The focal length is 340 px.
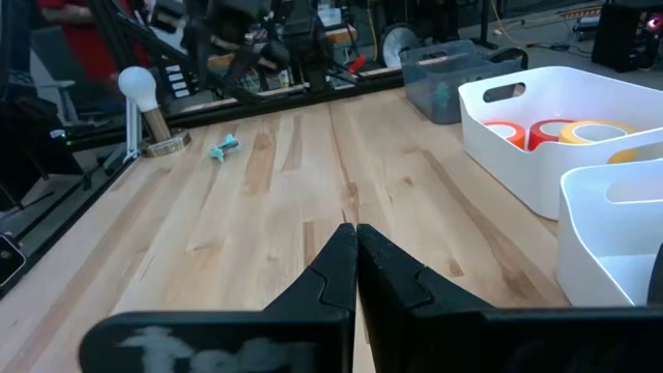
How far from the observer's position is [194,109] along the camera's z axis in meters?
0.759

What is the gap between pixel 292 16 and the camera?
2.098 feet

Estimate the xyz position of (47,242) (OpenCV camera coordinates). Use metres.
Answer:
(-0.352, 0.068, 0.412)

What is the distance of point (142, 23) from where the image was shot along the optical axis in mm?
662

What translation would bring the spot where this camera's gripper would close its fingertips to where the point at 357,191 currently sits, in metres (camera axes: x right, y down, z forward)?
(0.021, -0.014, 0.293)

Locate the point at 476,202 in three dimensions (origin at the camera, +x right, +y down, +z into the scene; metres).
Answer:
(0.149, 0.015, 0.345)

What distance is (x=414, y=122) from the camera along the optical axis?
544 mm

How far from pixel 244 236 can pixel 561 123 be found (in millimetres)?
388

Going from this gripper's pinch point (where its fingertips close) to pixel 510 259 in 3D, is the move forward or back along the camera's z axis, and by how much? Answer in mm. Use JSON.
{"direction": "forward", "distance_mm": 166}

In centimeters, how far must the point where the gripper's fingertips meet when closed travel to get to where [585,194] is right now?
20.9

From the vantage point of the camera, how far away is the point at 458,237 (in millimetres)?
307

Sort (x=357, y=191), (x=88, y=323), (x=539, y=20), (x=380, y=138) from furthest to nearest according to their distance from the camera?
(x=539, y=20) → (x=380, y=138) → (x=357, y=191) → (x=88, y=323)

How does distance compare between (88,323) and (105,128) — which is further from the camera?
(105,128)

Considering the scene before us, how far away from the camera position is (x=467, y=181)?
378 mm

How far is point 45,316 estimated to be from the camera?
0.310 meters

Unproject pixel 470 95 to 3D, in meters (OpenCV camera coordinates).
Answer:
(0.172, -0.113, 0.414)

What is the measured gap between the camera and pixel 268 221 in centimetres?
38.2

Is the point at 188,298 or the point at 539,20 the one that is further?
the point at 539,20

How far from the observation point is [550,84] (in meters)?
0.416

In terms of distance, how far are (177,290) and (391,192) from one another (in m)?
0.242

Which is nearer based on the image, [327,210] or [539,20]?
[327,210]

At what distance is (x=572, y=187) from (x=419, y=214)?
14.1cm

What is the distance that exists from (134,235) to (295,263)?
222mm

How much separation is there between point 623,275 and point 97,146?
2.923 ft

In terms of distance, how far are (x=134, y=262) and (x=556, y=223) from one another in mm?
419

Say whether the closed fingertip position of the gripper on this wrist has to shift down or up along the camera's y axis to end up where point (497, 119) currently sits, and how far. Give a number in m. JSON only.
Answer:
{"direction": "up", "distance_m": 0.106}

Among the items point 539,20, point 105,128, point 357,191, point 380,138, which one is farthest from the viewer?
point 539,20
